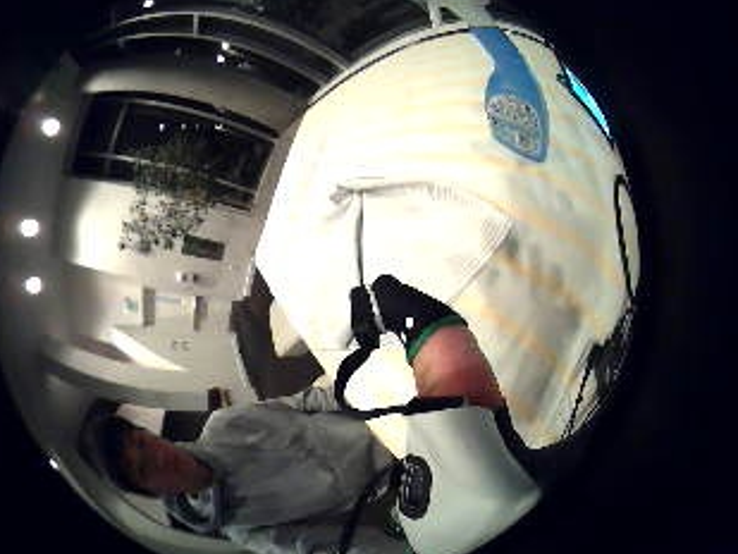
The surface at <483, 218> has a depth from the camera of 21.5 cm.
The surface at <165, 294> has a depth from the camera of 203.8 cm.
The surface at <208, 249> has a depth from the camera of 252.8 cm.
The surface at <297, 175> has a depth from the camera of 65.2 cm.
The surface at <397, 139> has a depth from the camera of 33.8 cm.
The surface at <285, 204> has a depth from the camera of 67.1 cm.
